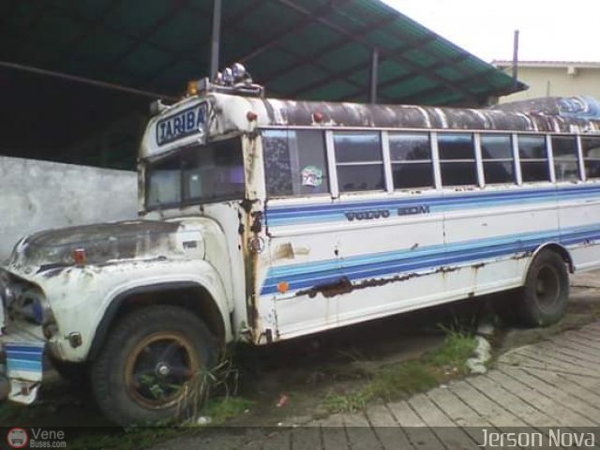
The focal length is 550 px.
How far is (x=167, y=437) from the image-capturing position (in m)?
3.83

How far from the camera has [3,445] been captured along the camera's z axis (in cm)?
384

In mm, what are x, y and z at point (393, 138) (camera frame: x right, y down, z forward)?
(878, -816, 5207)

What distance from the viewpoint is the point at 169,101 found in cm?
1032

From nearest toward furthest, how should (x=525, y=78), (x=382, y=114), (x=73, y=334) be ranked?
(x=73, y=334)
(x=382, y=114)
(x=525, y=78)

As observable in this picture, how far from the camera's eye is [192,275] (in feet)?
13.4

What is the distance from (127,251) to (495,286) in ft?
13.0

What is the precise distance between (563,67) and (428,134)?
17544 millimetres

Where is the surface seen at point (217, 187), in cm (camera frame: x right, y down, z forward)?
(-68, -31, 456)

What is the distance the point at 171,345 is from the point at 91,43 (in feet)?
24.0

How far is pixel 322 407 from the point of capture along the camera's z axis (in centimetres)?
429

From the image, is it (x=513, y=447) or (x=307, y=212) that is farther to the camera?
(x=307, y=212)

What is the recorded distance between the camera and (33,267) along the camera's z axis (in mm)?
3875

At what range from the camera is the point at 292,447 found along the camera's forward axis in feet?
11.9

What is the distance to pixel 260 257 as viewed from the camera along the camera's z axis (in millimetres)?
4223

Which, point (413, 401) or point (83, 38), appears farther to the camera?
point (83, 38)

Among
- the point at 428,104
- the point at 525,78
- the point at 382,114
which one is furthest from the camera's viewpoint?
the point at 525,78

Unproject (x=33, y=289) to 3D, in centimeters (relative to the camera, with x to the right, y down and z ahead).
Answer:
(-185, 45, 384)

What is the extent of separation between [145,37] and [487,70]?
20.7 ft

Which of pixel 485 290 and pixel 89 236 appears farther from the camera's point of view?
pixel 485 290

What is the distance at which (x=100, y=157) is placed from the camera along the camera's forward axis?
15.6 meters

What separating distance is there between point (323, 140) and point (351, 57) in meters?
6.13

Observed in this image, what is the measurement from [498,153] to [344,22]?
3.99m
